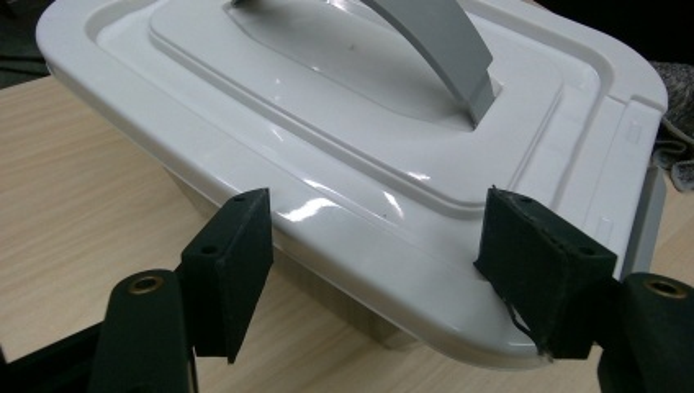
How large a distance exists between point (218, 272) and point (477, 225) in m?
0.093

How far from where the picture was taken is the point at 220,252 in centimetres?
6.8

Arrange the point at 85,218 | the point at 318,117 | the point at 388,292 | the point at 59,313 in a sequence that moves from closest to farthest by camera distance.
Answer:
the point at 388,292 < the point at 318,117 < the point at 59,313 < the point at 85,218

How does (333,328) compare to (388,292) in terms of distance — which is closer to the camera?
(388,292)

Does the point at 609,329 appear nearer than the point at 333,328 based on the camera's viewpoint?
Yes

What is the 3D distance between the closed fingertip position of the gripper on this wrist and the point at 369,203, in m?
0.018

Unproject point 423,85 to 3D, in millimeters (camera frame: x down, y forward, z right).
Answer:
(-55, 177, 39)

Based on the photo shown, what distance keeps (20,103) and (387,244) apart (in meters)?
0.368

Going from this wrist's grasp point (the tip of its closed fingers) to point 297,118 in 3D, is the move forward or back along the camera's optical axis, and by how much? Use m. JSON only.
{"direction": "forward", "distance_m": 0.046}

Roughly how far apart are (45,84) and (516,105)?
0.390m

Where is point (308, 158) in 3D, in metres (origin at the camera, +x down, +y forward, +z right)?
(-0.016, 0.147, -0.015)

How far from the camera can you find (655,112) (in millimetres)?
169

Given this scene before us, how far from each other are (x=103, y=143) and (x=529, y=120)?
307 mm

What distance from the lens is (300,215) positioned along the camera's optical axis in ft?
0.351

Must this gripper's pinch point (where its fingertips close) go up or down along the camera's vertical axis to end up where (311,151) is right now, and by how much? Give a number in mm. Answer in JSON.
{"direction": "up", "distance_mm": 25}

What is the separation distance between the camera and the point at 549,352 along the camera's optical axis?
0.241 ft

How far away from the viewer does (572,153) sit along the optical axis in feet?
0.519

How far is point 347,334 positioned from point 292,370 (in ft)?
0.124

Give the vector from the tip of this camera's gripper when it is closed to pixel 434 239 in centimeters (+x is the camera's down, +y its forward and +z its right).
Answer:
(0.8, 0.6, 1.9)

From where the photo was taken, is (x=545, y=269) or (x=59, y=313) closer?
(x=545, y=269)

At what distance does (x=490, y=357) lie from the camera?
0.086 m

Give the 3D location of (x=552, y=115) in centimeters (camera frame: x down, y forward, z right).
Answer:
(-4.0, 17.4, 10.2)

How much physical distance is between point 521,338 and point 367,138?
0.315ft

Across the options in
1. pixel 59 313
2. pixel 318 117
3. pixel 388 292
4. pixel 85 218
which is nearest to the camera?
pixel 388 292

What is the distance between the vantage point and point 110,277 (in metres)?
0.225

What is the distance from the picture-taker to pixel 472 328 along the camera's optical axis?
8.7 cm

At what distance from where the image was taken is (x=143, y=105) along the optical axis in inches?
5.75
